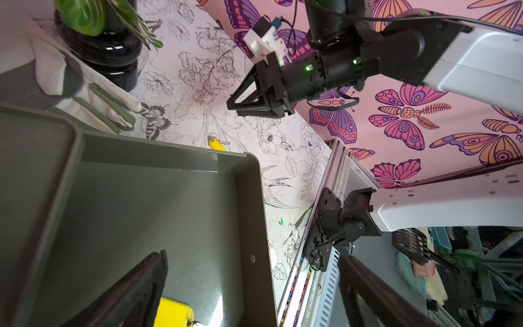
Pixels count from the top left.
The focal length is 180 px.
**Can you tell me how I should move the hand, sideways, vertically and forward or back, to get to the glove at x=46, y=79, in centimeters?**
left by 31.1 centimeters, up by 6.5 centimeters and forward by 23.5 centimeters

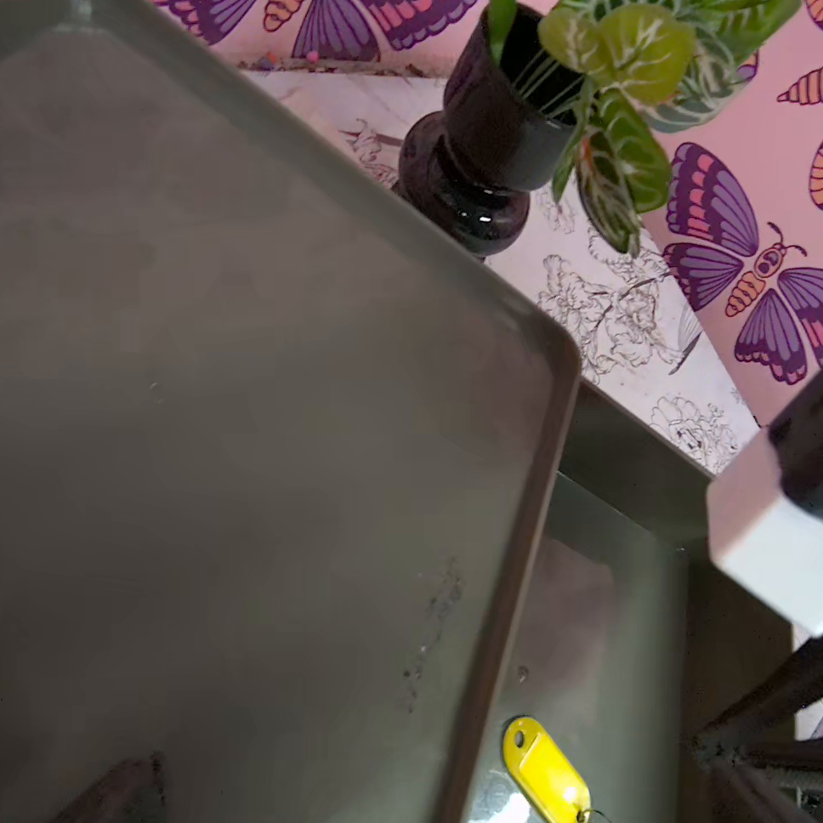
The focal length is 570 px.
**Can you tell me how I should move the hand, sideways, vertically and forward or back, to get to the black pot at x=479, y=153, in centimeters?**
right by 2.6 centimeters, up by 9.3 centimeters and forward by 34.4 centimeters

